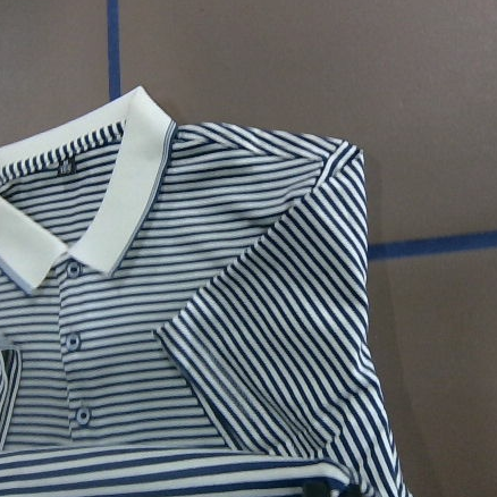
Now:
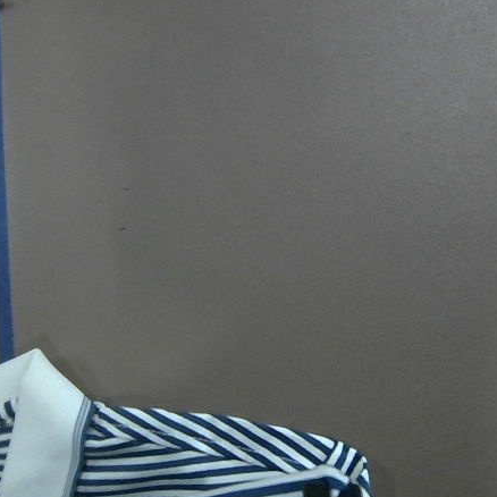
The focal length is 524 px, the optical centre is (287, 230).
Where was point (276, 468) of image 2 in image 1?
[301, 157]
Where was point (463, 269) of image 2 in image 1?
[444, 29]
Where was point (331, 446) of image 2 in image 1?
[340, 143]
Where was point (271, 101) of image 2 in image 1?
out of view
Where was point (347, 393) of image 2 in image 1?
[355, 112]
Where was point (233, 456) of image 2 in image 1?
[272, 154]
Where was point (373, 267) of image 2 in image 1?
[382, 29]
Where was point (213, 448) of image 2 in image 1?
[260, 149]
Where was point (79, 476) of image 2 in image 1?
[166, 170]
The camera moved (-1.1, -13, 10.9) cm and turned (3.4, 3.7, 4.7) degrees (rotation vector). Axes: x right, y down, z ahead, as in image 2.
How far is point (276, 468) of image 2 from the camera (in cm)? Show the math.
Match in image 1: (301, 157)
Lens distortion: small
Without the rotation = (301, 157) rotated by (-3.4, -3.7, -4.7) degrees = (262, 189)
Shift in y = 189 - 468 = -279 px
Pixels from centre = 189 - 230 = -41 px
Depth = (focal length * move down - pixels from centre * move ahead) / shift = (524 * (-13) - (-41) * 10.9) / (-279) = (-6812 - (-446.9)) / (-279) = -6365.1 / (-279) = 22.8 cm
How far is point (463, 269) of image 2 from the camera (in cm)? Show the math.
Match in image 1: (444, 29)
Lens distortion: small
Without the rotation = (444, 29) rotated by (-3.4, -3.7, -4.7) degrees = (390, 56)
Shift in y = 56 - 269 = -213 px
Pixels from centre = 56 - 230 = -174 px
Depth = (focal length * move down - pixels from centre * move ahead) / shift = (524 * (-13) - (-174) * 10.9) / (-213) = (-6812 - (-1896.6)) / (-213) = -4915.4 / (-213) = 23.1 cm
